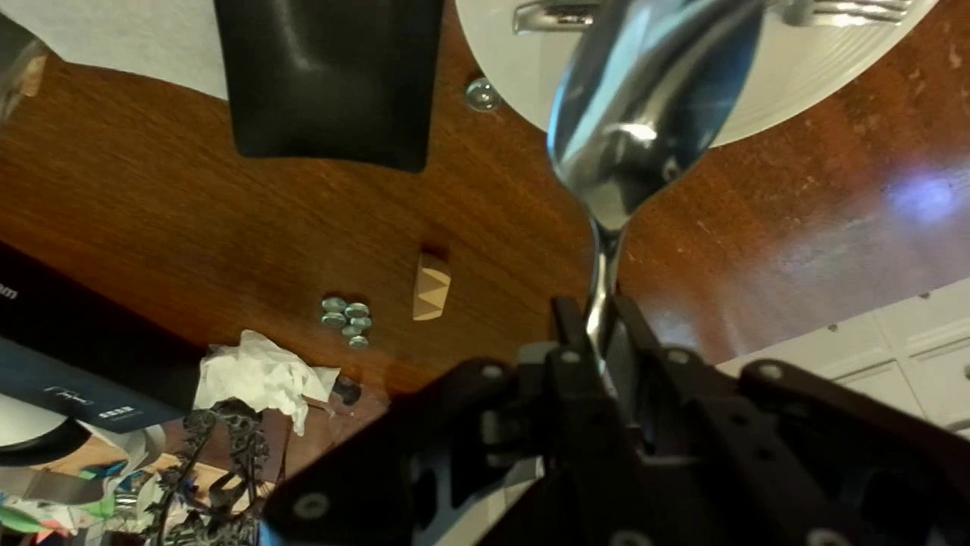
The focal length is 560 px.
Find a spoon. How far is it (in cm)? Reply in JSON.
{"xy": [658, 69], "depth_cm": 12.5}
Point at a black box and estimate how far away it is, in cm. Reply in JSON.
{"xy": [95, 365], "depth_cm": 43.4}
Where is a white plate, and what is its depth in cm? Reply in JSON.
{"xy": [813, 59], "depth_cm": 28.4}
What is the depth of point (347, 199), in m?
0.379
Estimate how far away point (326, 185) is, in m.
0.368
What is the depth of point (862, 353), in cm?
170.5
